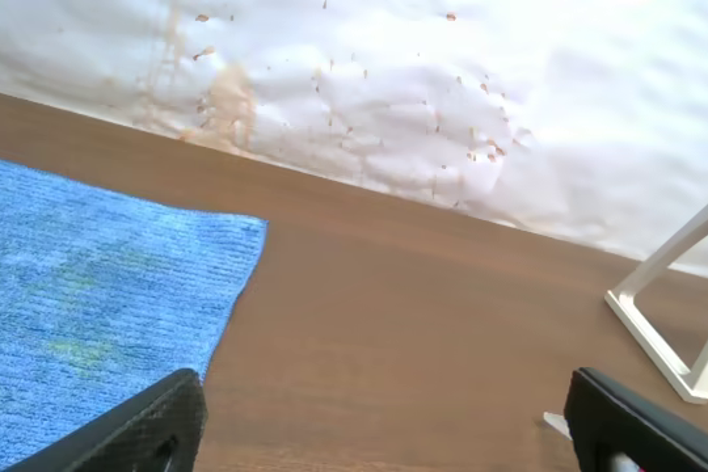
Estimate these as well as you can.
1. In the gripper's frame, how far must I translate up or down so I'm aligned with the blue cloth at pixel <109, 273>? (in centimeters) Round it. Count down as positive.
9
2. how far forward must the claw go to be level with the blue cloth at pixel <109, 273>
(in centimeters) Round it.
19
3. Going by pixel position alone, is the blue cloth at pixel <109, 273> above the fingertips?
yes
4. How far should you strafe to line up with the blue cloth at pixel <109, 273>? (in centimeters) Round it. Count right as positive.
-21
